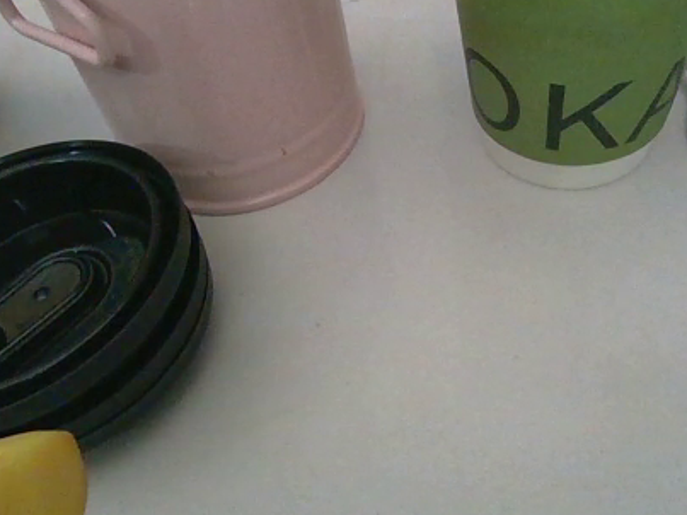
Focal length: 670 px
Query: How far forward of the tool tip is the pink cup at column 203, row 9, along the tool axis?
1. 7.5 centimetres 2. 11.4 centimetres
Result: 2
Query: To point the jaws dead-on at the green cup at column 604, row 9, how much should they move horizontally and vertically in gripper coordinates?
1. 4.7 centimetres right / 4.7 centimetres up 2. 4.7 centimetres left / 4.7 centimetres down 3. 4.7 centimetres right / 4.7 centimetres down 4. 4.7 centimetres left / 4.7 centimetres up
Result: 1
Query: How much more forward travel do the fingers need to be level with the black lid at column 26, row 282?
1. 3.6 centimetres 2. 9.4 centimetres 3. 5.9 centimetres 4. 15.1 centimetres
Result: 2
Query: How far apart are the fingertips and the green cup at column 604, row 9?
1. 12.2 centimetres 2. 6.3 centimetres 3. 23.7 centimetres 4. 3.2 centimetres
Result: 1
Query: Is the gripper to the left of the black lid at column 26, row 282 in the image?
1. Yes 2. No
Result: 2
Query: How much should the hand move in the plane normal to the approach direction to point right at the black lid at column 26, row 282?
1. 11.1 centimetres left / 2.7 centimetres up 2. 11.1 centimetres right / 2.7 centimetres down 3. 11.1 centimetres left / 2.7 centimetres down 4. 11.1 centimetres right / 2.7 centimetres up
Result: 3
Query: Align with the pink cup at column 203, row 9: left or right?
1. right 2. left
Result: 2
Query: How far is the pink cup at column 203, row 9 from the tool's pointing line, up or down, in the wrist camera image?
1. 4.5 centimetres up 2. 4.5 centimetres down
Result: 1
